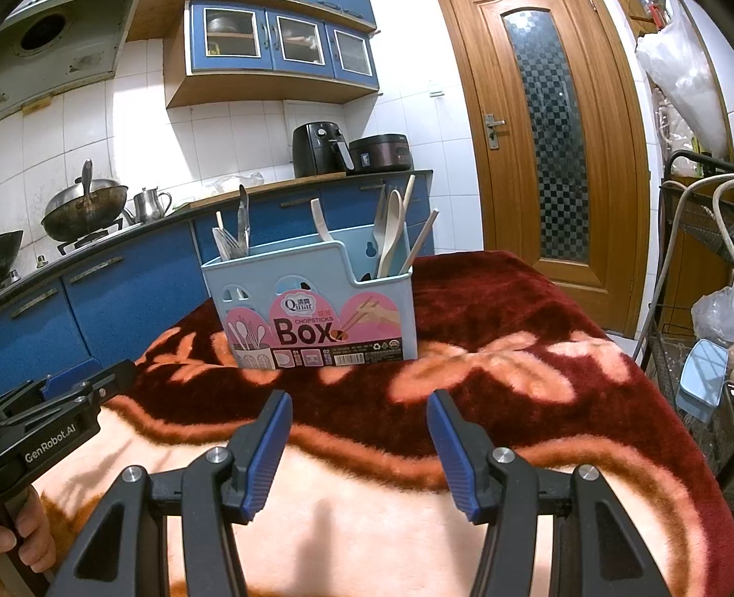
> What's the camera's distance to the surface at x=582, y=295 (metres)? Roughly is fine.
1.2
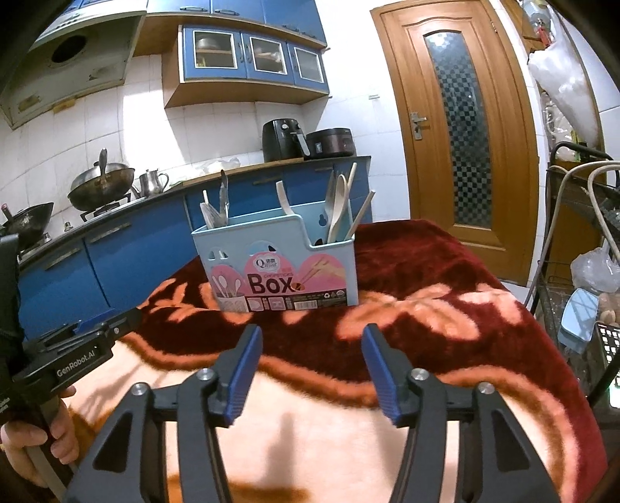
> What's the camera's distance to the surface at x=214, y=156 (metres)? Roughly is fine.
1.2
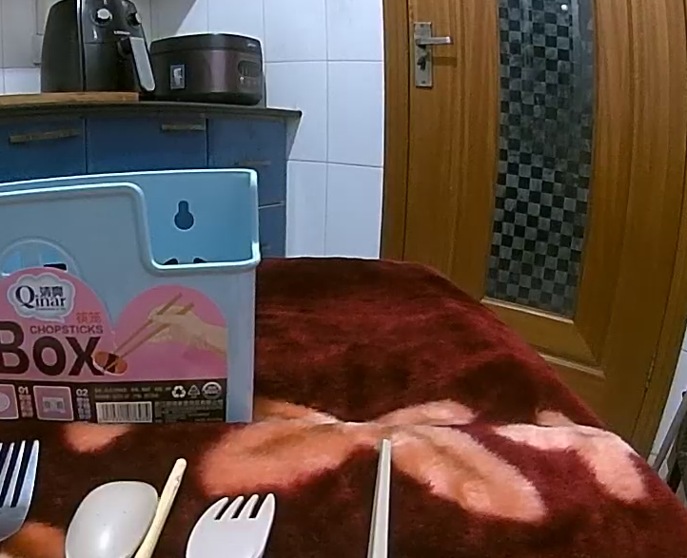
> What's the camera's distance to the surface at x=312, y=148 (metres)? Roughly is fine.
1.7
